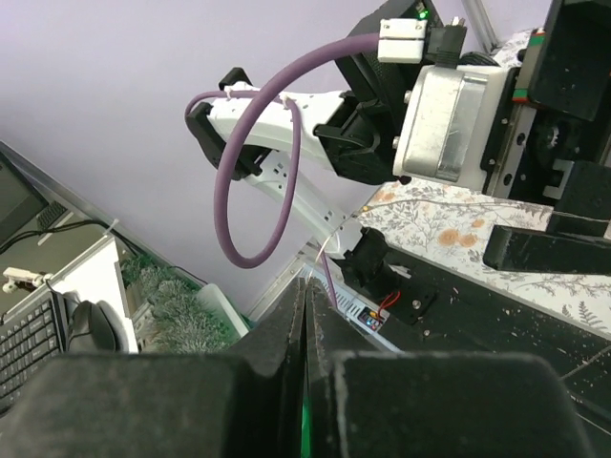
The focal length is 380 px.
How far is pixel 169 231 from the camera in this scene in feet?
2.57

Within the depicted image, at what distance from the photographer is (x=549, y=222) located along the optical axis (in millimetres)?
203

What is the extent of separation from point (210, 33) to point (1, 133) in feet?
1.33

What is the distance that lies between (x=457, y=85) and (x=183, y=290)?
0.62 metres

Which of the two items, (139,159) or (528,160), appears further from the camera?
(139,159)

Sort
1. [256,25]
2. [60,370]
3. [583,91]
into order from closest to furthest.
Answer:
[60,370] → [583,91] → [256,25]

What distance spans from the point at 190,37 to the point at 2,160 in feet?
1.31

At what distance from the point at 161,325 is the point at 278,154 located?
33.5 cm

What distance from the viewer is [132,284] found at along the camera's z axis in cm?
70.4

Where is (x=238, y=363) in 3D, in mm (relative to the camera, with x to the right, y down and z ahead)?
(-8, 14, 40)

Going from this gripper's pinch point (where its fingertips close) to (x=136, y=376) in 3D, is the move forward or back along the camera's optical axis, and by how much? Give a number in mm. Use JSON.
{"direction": "back", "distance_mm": 117}

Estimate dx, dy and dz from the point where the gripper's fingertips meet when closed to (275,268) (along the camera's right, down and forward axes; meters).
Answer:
(-0.082, 0.069, 0.782)

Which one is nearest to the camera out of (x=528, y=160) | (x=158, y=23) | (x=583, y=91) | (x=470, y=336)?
(x=583, y=91)

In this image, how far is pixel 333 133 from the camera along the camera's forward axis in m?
0.32

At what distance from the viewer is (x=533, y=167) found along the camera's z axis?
0.658ft

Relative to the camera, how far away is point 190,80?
0.73 metres

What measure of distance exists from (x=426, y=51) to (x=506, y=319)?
48.3 cm

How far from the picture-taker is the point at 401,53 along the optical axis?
0.15 metres

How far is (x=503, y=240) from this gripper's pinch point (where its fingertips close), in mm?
96

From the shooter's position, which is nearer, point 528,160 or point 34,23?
point 528,160

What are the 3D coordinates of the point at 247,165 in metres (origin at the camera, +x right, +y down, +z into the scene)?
(-0.082, -0.090, 0.501)

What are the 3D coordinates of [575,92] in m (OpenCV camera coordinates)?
(0.125, -0.066, 0.174)

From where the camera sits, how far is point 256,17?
75.8 centimetres

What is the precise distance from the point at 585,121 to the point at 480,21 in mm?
1035

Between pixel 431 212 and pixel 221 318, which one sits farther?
pixel 431 212

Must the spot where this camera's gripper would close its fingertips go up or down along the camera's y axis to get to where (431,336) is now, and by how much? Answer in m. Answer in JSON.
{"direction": "down", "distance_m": 0.140}

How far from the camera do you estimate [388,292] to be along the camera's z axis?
2.174 feet
